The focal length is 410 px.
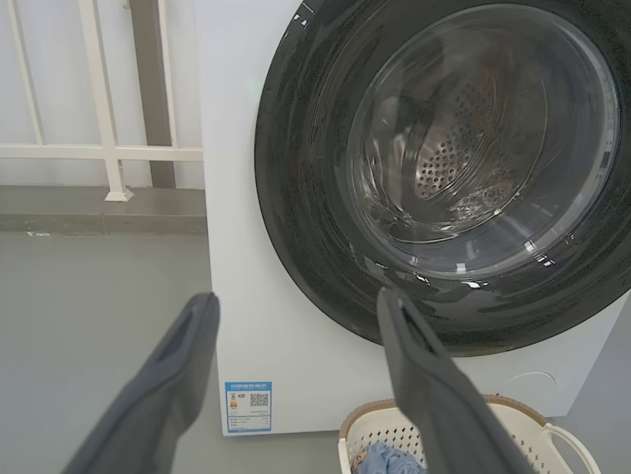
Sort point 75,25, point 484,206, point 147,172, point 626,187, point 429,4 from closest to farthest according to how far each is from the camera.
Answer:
point 429,4 → point 626,187 → point 484,206 → point 75,25 → point 147,172

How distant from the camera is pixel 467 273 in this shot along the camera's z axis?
20.61 inches

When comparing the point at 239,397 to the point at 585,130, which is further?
the point at 239,397

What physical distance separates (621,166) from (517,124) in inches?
4.42

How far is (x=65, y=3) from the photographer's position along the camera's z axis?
3.165 ft

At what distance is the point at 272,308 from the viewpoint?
505 mm

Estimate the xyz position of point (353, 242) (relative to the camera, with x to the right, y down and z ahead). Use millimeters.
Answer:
(41, 6, 460)

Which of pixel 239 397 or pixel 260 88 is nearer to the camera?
pixel 260 88

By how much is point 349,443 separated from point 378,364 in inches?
4.20

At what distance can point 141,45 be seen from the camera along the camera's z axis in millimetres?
994

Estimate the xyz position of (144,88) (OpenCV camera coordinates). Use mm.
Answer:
(-435, -379, 1046)

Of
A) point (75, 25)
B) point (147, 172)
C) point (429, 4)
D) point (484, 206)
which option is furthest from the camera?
point (147, 172)

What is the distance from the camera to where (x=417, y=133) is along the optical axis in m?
0.466

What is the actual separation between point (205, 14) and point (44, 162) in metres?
1.133

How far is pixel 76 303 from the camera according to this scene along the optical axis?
90.1 cm

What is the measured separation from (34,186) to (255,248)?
1.144 meters

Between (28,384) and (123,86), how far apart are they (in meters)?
0.742

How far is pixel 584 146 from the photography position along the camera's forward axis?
1.517 ft

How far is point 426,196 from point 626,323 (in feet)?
2.517

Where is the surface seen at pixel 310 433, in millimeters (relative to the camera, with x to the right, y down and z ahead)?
(-9, 299, 643)

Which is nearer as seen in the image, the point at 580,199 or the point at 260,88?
the point at 260,88

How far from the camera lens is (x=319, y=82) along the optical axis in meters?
0.369

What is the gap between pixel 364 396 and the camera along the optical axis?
59.9cm
